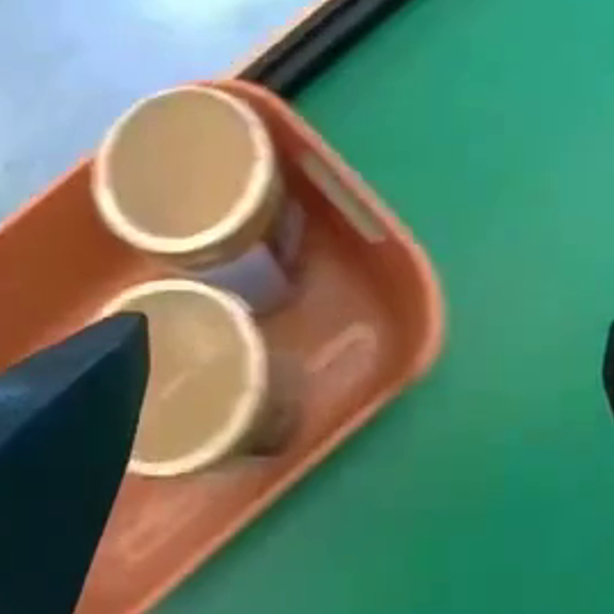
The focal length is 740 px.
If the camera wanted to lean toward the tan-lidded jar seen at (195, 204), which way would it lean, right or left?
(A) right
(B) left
(B)

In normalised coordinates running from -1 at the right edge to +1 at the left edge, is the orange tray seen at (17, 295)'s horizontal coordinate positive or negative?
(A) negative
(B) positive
(B)

